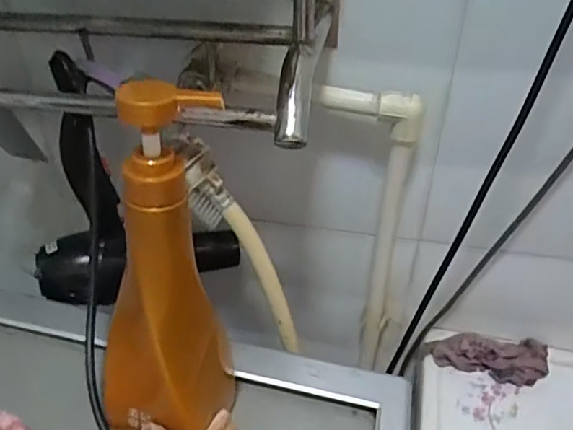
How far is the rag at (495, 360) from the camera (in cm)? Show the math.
Edge pixels: (426, 352), (548, 363)
Actual size ≈ 15.2 cm
Apparent size = √((548 - 426)² + (363 - 352)²) = 122 px
Focal length ≈ 570 px
Distance from the camera = focal length × actual size / apparent size = 570 × 15.2 / 122 = 71.0 cm
